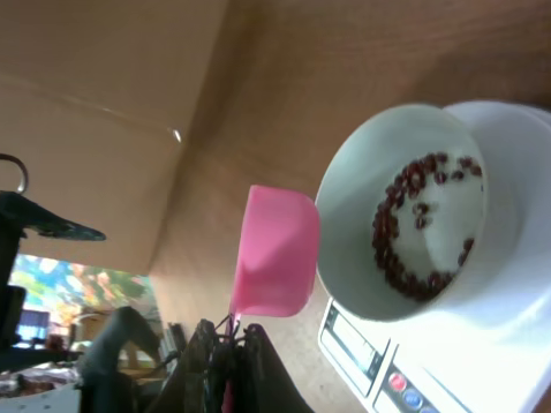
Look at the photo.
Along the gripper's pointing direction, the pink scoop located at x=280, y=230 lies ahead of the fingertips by 2.1 cm.
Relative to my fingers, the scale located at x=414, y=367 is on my right.
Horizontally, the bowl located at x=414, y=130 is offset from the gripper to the right.
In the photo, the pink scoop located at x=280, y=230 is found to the right of the gripper.
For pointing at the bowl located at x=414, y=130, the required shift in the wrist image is up.
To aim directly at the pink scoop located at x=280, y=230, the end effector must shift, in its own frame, up.
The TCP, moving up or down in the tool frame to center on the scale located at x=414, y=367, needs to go 12.1 cm down.
